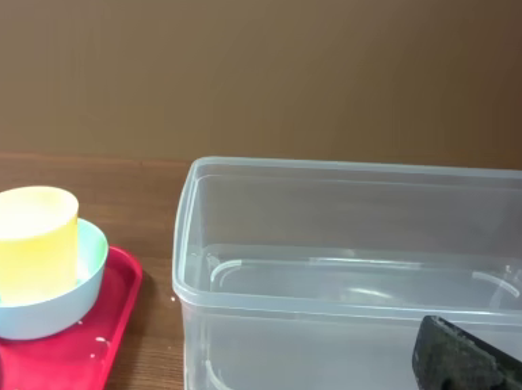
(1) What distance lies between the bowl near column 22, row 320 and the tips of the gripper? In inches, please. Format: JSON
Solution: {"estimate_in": 9.8}
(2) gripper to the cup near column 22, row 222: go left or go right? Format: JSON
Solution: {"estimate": "left"}
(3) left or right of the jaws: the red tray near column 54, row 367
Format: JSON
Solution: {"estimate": "left"}
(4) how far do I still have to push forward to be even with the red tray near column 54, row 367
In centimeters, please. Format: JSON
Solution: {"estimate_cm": 14.6}
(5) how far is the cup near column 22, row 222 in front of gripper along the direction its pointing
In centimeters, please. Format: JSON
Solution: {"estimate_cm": 19.3}
